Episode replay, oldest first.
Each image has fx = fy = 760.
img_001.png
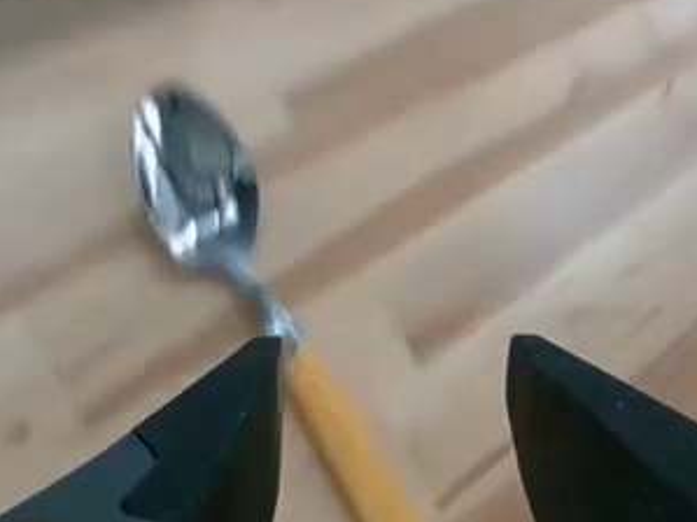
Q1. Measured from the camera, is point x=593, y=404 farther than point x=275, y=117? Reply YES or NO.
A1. NO

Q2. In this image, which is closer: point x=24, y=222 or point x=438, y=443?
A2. point x=24, y=222

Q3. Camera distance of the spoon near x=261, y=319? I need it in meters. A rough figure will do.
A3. 0.26

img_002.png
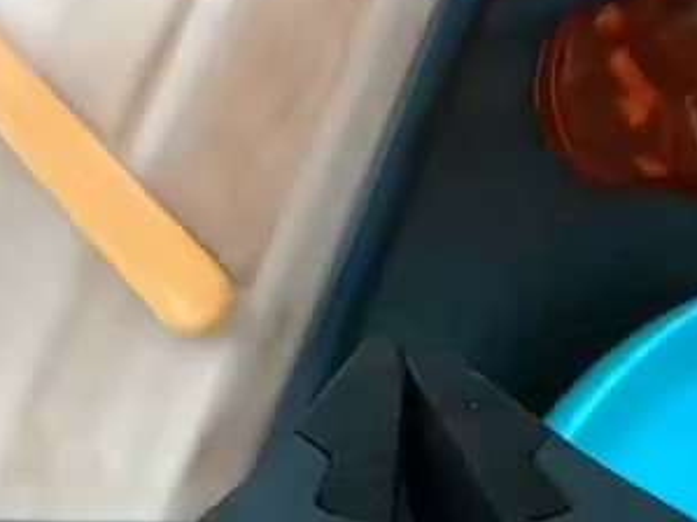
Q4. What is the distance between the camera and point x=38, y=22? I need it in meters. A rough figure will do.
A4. 0.17

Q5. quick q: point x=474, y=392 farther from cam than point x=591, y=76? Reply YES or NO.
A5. NO

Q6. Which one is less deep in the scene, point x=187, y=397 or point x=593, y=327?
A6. point x=187, y=397

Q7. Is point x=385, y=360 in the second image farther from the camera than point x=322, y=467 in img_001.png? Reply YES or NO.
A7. NO

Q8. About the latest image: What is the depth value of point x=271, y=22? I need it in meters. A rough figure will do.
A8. 0.20

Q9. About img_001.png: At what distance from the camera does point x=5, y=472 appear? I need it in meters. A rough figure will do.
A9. 0.22

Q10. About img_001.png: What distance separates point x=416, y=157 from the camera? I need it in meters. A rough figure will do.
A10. 0.31

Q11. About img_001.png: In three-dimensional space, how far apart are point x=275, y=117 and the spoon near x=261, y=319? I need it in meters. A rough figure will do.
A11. 0.08

